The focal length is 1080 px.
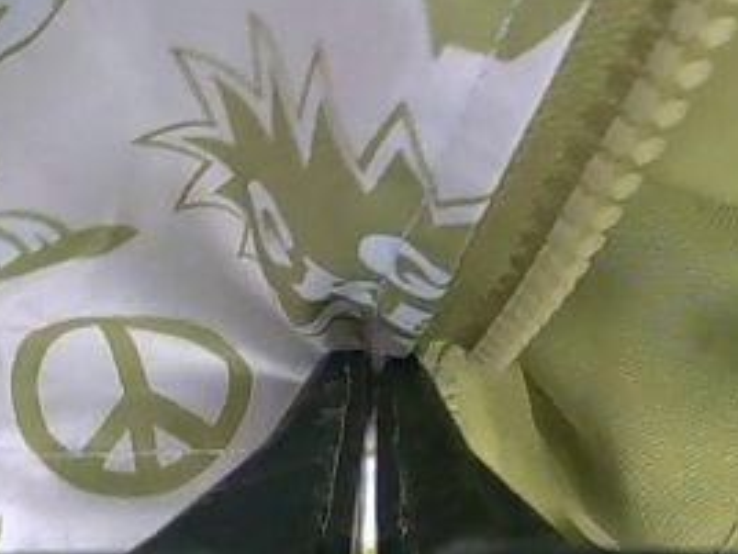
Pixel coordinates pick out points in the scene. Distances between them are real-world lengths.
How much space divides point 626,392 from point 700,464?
0.047ft

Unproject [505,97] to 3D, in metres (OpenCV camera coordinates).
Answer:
(0.013, -0.017, 0.104)

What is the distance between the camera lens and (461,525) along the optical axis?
0.288 ft

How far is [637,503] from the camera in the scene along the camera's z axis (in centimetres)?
14.5

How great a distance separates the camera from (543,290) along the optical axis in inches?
4.95

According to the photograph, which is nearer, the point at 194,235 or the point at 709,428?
the point at 194,235

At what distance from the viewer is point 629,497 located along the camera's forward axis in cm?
14.5

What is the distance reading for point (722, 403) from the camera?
146mm

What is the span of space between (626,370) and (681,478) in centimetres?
1.7

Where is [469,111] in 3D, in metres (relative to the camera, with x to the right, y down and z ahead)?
(0.010, -0.016, 0.105)

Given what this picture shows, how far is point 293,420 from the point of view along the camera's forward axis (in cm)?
11.6

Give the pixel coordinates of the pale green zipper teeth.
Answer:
(667, 59)

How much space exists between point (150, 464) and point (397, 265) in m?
0.04

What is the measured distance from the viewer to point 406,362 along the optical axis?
0.452 feet

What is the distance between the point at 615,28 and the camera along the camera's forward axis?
10.1 cm

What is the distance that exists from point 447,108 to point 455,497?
0.122ft
